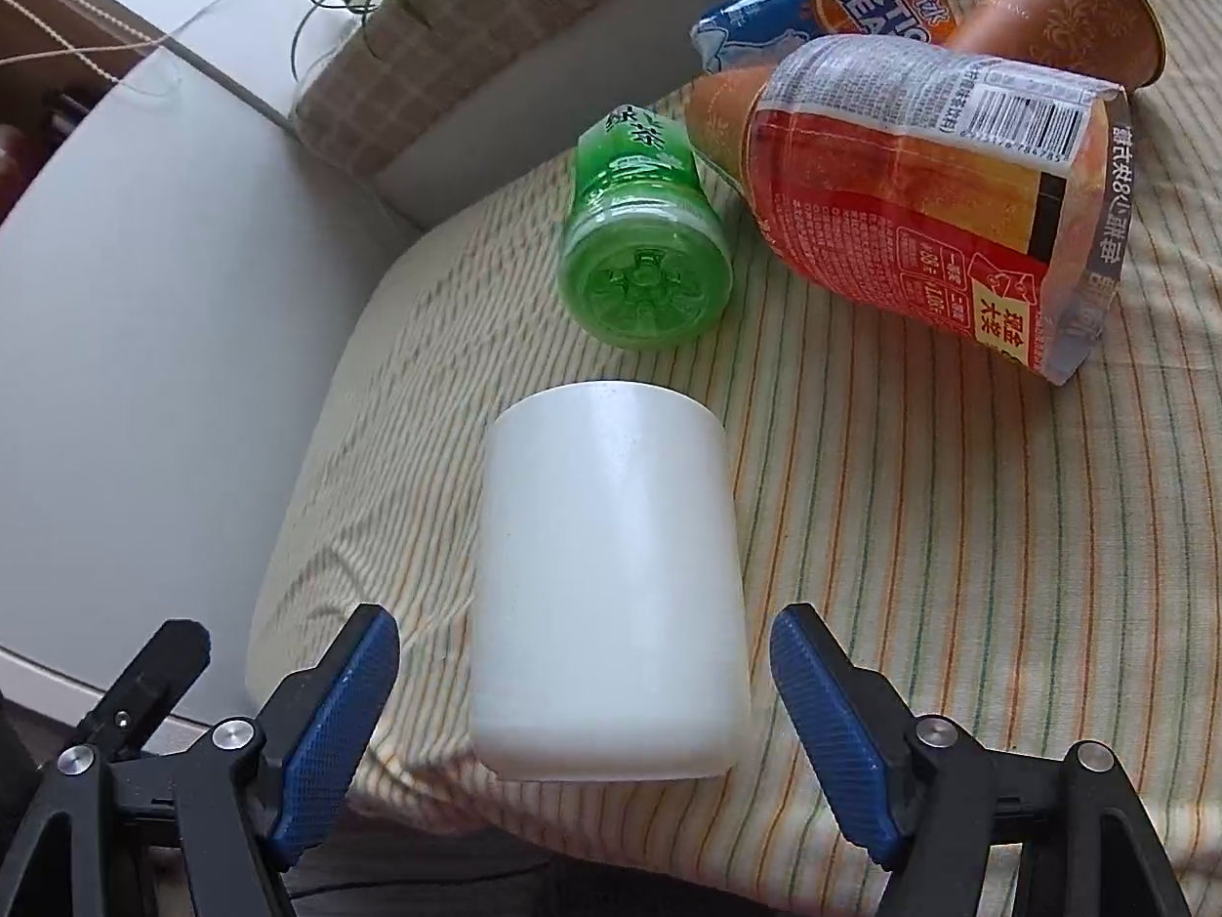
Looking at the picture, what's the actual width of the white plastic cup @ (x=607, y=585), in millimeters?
66

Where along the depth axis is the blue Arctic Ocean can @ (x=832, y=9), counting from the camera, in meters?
0.195

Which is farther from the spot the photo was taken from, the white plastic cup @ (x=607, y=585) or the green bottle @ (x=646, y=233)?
green bottle

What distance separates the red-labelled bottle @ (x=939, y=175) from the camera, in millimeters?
102

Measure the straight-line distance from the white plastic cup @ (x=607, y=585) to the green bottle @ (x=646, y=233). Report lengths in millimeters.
123

